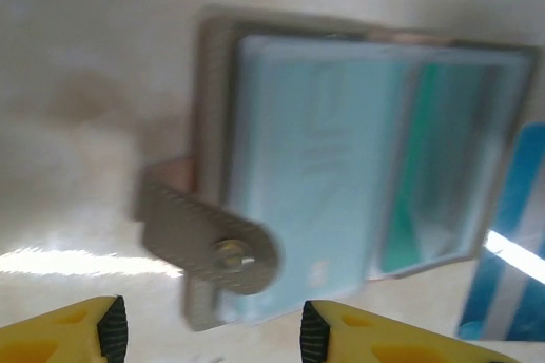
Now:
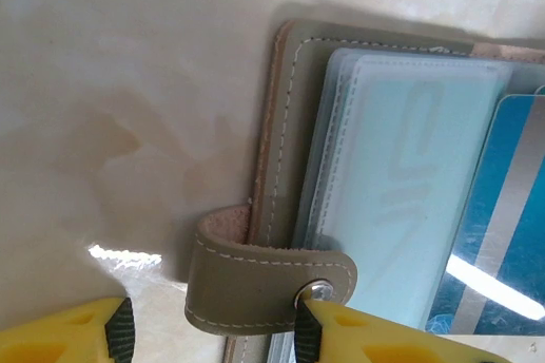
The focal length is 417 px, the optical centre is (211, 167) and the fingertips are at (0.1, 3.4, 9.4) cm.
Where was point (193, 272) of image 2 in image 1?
[147, 213]
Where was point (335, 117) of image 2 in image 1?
[247, 93]
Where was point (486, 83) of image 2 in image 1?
[381, 63]
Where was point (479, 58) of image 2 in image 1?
[371, 42]
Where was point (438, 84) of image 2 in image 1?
[337, 65]
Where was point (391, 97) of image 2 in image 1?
[295, 76]
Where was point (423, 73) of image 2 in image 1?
[322, 56]
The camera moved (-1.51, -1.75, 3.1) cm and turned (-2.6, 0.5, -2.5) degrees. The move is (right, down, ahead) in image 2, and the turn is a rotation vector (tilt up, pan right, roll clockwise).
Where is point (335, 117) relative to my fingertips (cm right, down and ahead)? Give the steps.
Match in image 1: (247, 93)
Lens distortion: small
With the camera's turn undone = (247, 93) rotated by (2.6, -0.5, 2.5) degrees = (247, 75)
Shift in x = 247 − 335 = -88 px
Pixels from centre = 247 − 211 = 36 px
Depth = (focal length × move right − pixels from centre × move ahead) / shift = (417 × (-1.51) − 36 × 3.1) / (-88) = (-629.67 − 111.6) / (-88) = -741.27 / (-88) = 8.4 cm
Right of the camera = (x − centre x) × depth / focal length = (335 − 211) × 8.4 / 417 = 2.5 cm
Down from the camera = (y − centre y) × depth / focal length = (117 − 167) × 8.4 / 417 = -1.0 cm
Offset = (right, down, depth) − fingertips = (2.5, -1.0, 8.4) − (0.1, 3.4, 9.4) = (2.4, -4.4, -1.0) cm
Is that point where the fingertips would close? no
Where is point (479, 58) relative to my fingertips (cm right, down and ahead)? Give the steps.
Match in image 1: (371, 42)
Lens distortion: small
With the camera's turn undone = (371, 42) rotated by (2.6, -0.5, 2.5) degrees = (375, 29)
Shift in x = 375 − 479 = -104 px
Pixels from centre = 375 − 211 = 164 px
Depth = (focal length × move right − pixels from centre × move ahead) / shift = (417 × (-1.51) − 164 × 3.1) / (-104) = (-629.67 − 508.4) / (-104) = -1138.07 / (-104) = 10.9 cm
Right of the camera = (x − centre x) × depth / focal length = (479 − 211) × 10.9 / 417 = 7.0 cm
Down from the camera = (y − centre y) × depth / focal length = (58 − 167) × 10.9 / 417 = -2.8 cm
Offset = (right, down, depth) − fingertips = (7.0, -2.8, 10.9) − (0.1, 3.4, 9.4) = (6.9, -6.2, 1.5) cm
Is that point where the fingertips would close? no
